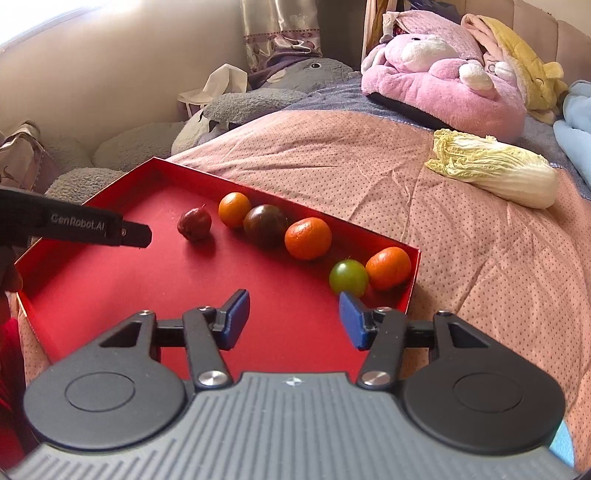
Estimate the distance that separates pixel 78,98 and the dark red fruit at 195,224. Approximately 103.6 cm
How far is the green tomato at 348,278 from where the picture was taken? Approximately 20.5 cm
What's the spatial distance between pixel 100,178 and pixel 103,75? Approximately 52.9 cm
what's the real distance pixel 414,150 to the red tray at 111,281 Approximately 43.2 cm
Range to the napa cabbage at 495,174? Approximately 29.2 cm
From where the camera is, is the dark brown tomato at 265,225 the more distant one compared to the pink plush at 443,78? No
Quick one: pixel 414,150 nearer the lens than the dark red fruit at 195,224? No
